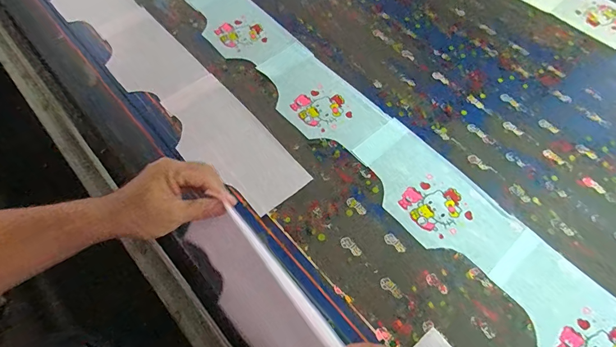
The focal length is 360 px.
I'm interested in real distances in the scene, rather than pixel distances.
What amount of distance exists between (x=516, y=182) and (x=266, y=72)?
1.527 ft

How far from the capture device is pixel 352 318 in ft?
1.524

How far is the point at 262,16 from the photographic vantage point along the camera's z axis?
74.2 cm

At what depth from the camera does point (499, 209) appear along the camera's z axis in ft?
1.754

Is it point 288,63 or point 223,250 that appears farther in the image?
point 288,63

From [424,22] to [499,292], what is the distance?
534 mm

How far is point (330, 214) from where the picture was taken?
1.747ft

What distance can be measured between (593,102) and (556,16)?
23.3cm

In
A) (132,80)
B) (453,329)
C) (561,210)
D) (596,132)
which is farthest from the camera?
(132,80)

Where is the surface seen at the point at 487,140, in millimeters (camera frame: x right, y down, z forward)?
(301, -55, 599)

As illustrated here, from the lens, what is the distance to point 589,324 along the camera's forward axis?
460 mm

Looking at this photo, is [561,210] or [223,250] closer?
[223,250]

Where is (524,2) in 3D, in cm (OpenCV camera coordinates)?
(46.6, -36.7, 76.8)

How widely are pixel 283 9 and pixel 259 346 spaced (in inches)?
25.23

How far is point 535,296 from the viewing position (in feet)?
1.579

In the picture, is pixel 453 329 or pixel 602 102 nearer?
pixel 453 329

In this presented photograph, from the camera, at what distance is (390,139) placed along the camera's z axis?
59.4 cm

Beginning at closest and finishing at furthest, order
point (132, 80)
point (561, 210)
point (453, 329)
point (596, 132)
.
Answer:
point (453, 329) < point (561, 210) < point (596, 132) < point (132, 80)

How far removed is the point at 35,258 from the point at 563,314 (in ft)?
2.083

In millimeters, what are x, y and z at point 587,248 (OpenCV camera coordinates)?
(398, 107, 509)

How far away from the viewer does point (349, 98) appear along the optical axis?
637mm

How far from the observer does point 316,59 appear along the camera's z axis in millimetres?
679

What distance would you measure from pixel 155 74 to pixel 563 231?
0.758 metres
